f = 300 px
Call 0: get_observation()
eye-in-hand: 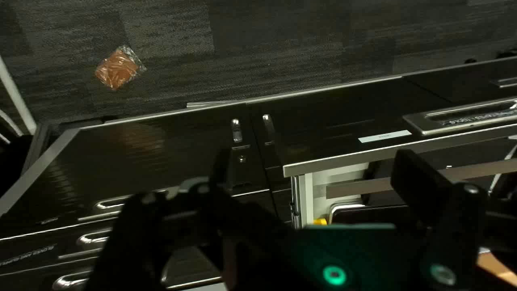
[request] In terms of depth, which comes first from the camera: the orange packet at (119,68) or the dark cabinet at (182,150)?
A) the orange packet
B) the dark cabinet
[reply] B
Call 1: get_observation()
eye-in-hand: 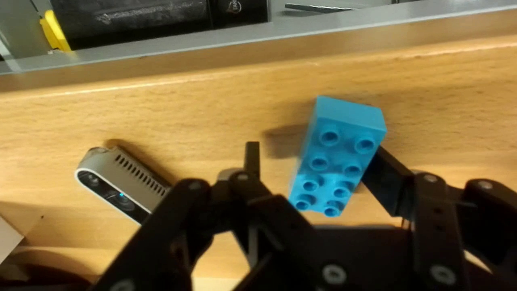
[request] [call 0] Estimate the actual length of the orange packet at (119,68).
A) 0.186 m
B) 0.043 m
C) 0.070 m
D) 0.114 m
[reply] A
